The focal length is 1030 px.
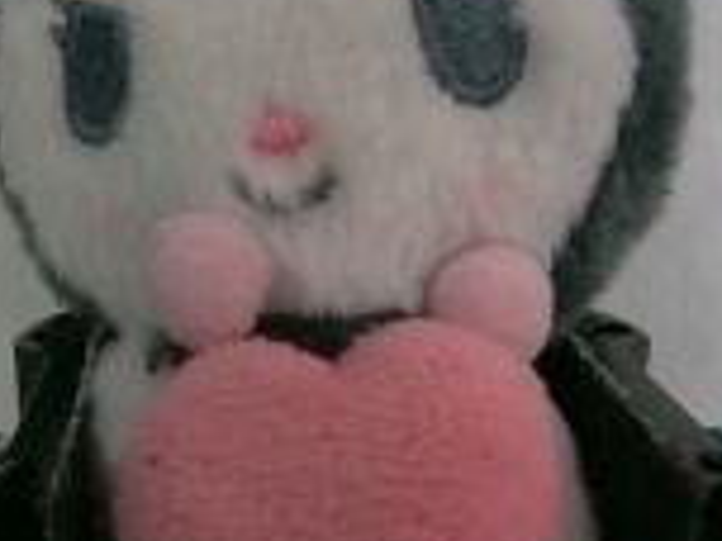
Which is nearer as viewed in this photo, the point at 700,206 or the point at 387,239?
the point at 387,239

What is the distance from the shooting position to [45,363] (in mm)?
91

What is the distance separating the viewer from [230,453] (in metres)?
0.072

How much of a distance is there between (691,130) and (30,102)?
10.0 centimetres

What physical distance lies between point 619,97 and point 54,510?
53 millimetres

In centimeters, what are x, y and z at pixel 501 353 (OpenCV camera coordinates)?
(1.0, 0.6, 7.9)

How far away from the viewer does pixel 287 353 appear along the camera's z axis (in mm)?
76

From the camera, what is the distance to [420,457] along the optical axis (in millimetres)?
73

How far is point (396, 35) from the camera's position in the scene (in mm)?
78

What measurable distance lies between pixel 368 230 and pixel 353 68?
0.012 m

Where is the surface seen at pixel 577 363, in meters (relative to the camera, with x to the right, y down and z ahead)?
(0.019, 0.009, 0.097)

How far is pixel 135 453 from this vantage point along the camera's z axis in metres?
0.074

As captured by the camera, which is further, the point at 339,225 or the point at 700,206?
the point at 700,206

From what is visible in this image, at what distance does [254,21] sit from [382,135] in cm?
1.3

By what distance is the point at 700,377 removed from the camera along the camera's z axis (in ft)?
0.458

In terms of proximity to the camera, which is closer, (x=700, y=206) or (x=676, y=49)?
(x=676, y=49)

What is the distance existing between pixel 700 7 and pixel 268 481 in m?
0.114

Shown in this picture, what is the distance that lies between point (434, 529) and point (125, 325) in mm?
31

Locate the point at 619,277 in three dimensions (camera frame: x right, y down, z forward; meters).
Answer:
(0.034, 0.001, 0.145)

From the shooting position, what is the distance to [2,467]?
0.246 feet

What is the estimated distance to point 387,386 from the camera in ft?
0.245
